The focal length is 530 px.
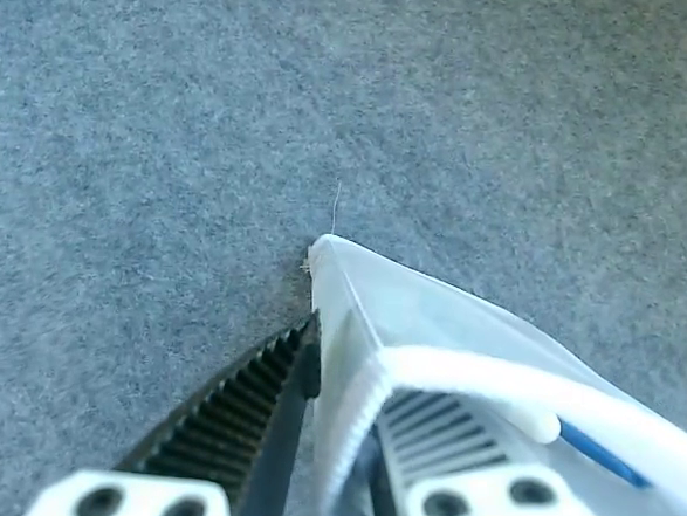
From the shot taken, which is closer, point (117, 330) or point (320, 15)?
point (117, 330)

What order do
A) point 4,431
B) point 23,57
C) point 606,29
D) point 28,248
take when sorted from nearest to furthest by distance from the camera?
point 4,431 → point 28,248 → point 23,57 → point 606,29

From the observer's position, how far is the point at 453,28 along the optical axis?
1.118 ft

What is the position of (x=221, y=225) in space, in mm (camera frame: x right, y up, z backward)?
(-67, 18, -290)

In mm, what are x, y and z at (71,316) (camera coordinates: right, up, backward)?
(-138, -30, -268)

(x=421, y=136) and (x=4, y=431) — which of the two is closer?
(x=4, y=431)

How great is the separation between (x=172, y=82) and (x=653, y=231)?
29.8 cm

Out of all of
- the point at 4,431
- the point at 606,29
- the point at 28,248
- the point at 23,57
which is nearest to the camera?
the point at 4,431

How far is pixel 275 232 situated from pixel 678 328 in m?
0.234

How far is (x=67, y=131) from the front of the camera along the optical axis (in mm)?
294

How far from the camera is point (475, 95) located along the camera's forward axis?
0.329 meters

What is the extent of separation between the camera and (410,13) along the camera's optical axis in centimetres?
34.0

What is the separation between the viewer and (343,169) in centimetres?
30.6

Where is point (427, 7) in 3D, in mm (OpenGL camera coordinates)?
(54, 162, -343)

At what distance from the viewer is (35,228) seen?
0.911 ft

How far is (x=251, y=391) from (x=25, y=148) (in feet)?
0.831

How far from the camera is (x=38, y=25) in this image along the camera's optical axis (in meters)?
0.309

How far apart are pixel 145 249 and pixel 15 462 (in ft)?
0.383

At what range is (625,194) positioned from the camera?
32.3 centimetres

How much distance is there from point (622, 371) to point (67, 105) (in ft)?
1.125

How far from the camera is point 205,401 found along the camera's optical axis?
0.102 m

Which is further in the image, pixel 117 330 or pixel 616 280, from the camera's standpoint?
pixel 616 280
